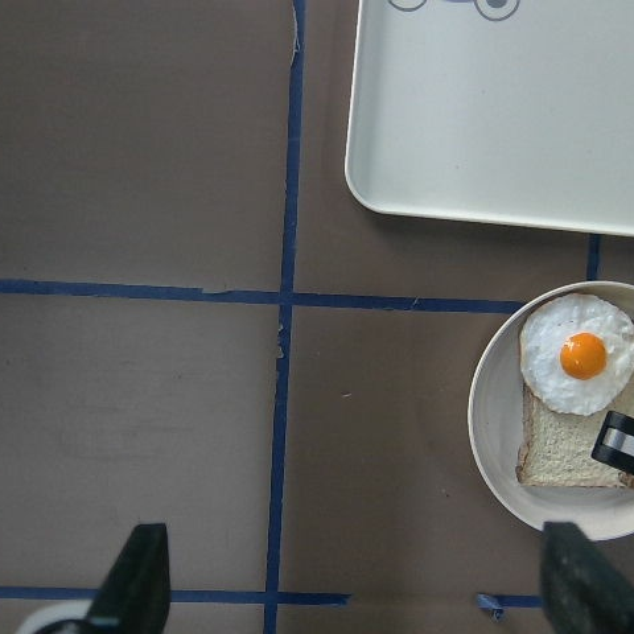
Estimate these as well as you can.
Q: Toward the tray near column 534, row 112 in the image: is the plate near column 608, row 514 moved up or down?
A: up
Q: In which horizontal direction must the plate near column 608, row 514 be translated to be centred in the frame?
A: left
Q: To reach the tray near column 534, row 112, which vertical direction in the picture must the bread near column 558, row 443 travel?
A: up
Q: Looking at this wrist camera image, in which direction, left or right, would the tray near column 534, row 112 have to be shifted to sit in line with the gripper?
A: left
Q: Can you say whether the gripper must move left to come in line with the fried egg, which is not moving? Write 1 for yes and 0 for no.
A: 0
